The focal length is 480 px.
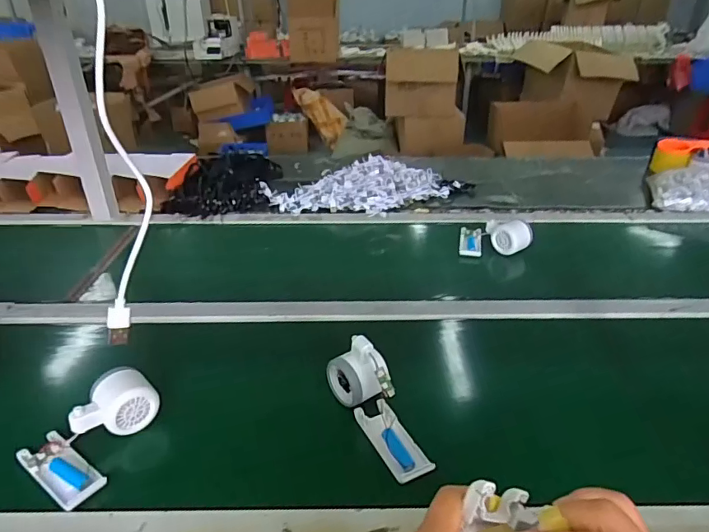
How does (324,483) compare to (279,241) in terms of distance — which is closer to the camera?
(324,483)

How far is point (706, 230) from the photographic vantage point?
102.5cm

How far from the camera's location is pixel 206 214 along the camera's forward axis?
102.2 centimetres

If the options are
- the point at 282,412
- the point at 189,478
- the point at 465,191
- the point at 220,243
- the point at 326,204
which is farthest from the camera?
the point at 465,191

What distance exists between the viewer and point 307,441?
598mm

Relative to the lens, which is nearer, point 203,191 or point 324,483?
point 324,483

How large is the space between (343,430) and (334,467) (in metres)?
0.045

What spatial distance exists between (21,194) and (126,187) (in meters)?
0.231

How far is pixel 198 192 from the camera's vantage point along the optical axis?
3.576 feet

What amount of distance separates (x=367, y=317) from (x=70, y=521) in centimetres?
44.4

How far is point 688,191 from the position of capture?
1.018 meters

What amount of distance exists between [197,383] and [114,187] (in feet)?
2.109

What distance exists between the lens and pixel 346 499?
0.573m

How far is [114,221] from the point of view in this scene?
3.293 ft

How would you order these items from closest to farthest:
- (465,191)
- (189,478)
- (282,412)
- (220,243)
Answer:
(189,478) → (282,412) → (220,243) → (465,191)

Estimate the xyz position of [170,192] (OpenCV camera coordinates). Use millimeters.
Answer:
(-411, -164, 1061)

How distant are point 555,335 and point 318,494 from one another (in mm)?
378

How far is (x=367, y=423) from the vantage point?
1.732ft

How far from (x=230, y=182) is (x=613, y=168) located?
39.78 inches

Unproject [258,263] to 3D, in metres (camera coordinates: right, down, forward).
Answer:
(-0.183, -0.006, 0.914)

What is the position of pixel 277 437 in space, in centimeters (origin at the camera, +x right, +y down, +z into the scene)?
(-9.6, 21.4, 59.4)

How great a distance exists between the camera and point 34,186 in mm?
1058

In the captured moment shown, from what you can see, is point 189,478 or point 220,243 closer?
point 189,478
